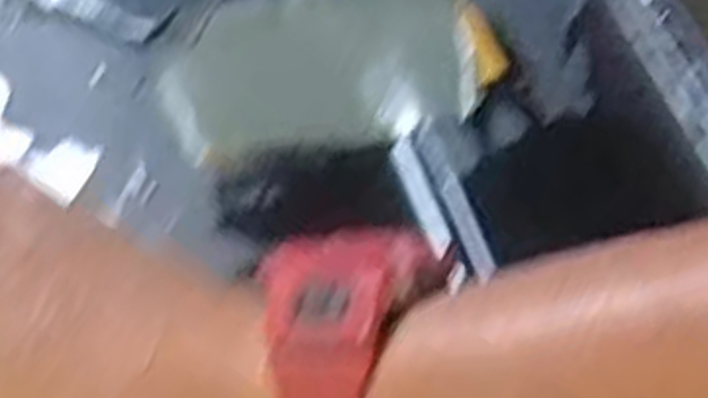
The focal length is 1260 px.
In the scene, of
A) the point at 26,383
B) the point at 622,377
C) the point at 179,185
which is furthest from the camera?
the point at 179,185

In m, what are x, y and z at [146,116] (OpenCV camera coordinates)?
(-0.073, -0.029, 0.439)

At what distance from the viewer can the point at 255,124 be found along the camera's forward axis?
43.9cm

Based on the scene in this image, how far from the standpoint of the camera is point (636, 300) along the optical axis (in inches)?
11.76

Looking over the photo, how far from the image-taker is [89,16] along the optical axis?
46.9 centimetres

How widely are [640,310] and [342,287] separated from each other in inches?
2.86

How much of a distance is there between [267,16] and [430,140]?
80 millimetres

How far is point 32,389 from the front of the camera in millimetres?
322

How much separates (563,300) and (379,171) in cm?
13.2

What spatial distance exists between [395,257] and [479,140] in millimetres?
116

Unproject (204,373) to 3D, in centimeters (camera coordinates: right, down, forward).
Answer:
(-3.8, 4.5, 32.2)

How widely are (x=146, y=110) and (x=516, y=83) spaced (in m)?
0.13

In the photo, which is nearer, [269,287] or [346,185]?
[269,287]

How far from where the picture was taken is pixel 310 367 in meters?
0.32

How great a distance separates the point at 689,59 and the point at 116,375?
298 millimetres

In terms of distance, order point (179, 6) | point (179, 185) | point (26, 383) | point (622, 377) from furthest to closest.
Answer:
point (179, 6)
point (179, 185)
point (26, 383)
point (622, 377)

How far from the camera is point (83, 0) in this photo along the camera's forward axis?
1.558 ft

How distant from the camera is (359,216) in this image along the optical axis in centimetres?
42.5

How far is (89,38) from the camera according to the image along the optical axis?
463 mm

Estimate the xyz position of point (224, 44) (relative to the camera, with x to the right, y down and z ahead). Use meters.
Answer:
(-0.047, -0.056, 0.456)

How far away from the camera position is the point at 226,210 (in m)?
0.42

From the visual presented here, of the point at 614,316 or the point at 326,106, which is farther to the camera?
the point at 326,106

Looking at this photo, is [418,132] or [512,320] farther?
[418,132]
